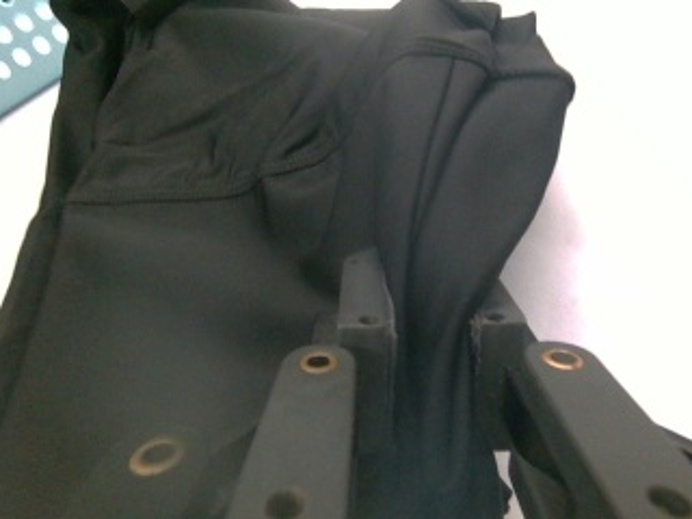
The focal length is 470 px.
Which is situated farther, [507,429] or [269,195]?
[269,195]

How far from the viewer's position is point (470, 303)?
8.7cm

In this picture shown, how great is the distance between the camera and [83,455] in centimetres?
12.6

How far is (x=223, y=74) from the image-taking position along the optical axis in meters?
0.207

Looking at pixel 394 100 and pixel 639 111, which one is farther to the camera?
pixel 639 111

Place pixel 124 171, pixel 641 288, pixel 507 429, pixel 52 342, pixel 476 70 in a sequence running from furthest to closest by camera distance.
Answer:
pixel 124 171 > pixel 52 342 > pixel 641 288 > pixel 476 70 > pixel 507 429

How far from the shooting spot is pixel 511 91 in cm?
9.8

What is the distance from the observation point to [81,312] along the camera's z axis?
0.551 ft

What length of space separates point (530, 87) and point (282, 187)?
0.309 ft

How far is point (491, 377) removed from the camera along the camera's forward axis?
0.079 m

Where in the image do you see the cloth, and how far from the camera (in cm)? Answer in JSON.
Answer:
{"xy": [180, 269], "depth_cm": 16.7}

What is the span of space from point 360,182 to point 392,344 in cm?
5.4

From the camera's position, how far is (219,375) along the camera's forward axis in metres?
0.136

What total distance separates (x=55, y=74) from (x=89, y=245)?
22.1cm

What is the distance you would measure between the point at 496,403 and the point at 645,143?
12.8cm

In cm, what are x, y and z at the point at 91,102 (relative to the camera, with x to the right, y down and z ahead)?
(-11.7, -7.3, 22.3)

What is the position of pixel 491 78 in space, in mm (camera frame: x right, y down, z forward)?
(32, -40, 101)

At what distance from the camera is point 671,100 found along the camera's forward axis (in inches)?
6.50
